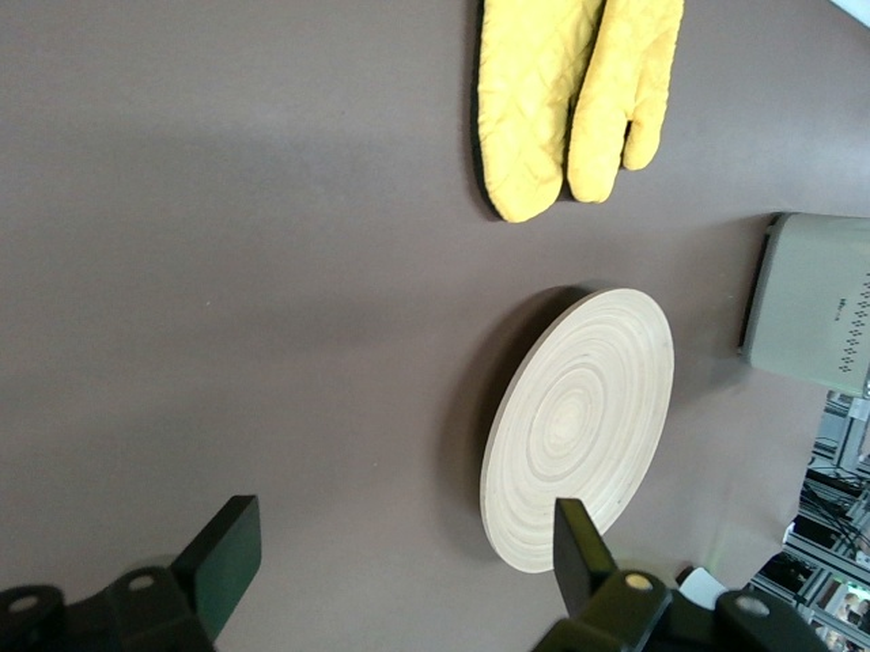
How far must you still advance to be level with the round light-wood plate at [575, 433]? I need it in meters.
0.391
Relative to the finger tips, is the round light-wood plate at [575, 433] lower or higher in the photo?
higher
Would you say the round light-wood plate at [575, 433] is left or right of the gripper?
right
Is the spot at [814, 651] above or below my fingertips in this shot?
below
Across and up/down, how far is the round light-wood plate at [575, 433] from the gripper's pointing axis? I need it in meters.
0.155 to the right / 0.081 down
